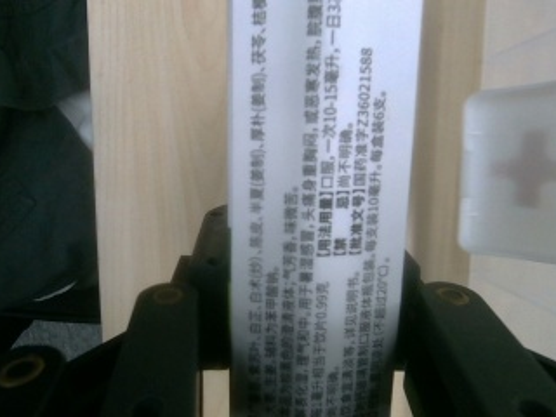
The point at (503, 119) is how far from the white medicine box at (318, 174) (centimetres)? Return JSON.
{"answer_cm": 13.3}
Depth of the white medicine box at (318, 174) from the viewer (centimetres)? Return JSON.
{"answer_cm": 6.2}
Give me the depth of the point at (318, 73). Measure in centimetres. Return JSON.
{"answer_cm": 5.8}
